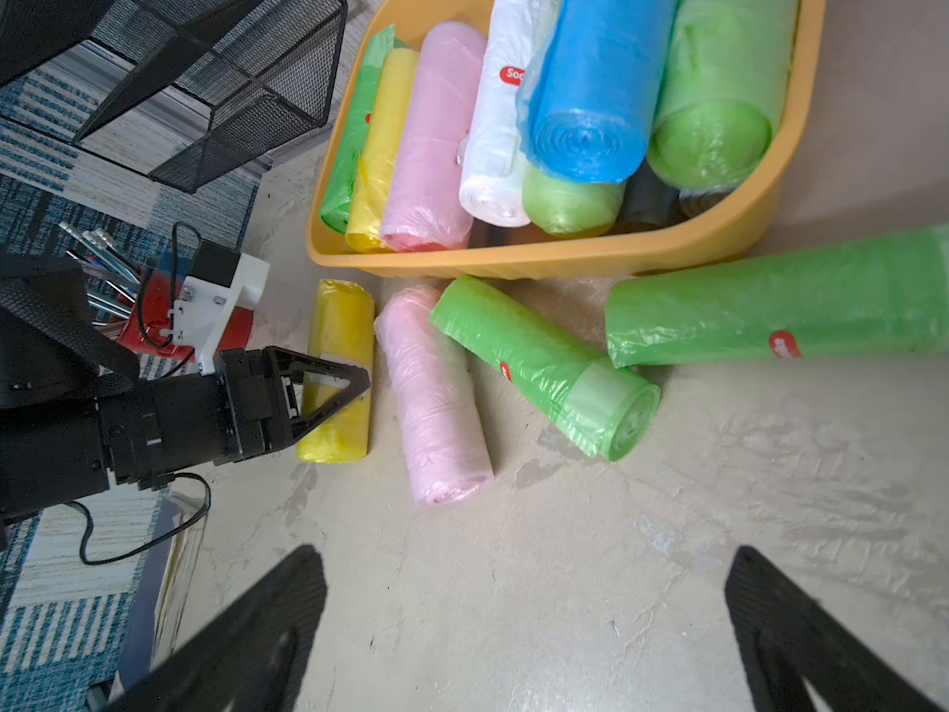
Q: The blue roll at <595, 90> — depth in centimetres? Just the number.
A: 14.2
Q: The white roll at <526, 3> — depth in centimetres? Just the number.
A: 23.1
Q: The pink roll at <427, 222> — depth in centimetres? Just the number.
A: 24.1
Q: The green roll at <600, 401> — depth in centimetres? Just the number.
A: 20.2
Q: Give the horizontal offset in the image from the fingertips to the green roll at <600, 401>. Answer in centimetres.
A: right 3.5
Q: End effector frame, image vertical: up or down toward the blue roll at <595, 90>?
A: up
Q: left or right to line up w/ the pink roll at <427, 222>?
A: left
